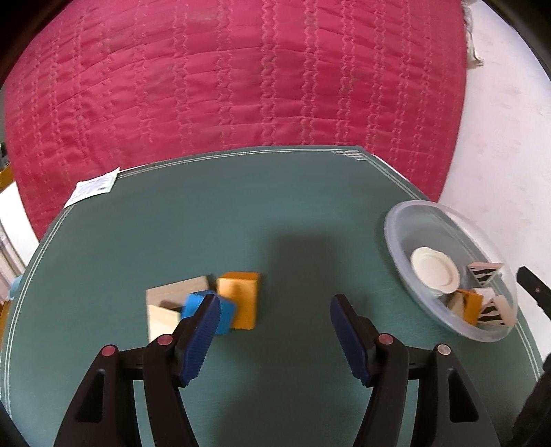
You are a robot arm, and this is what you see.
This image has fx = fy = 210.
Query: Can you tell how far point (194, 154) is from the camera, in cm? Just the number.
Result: 45.1
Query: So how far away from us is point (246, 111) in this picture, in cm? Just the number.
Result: 42.2
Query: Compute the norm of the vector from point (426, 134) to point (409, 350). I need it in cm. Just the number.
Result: 76.7
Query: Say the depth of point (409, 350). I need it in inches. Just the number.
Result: 2.7
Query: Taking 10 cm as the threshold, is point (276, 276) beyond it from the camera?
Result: yes
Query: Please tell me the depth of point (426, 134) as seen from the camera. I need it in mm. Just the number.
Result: 525
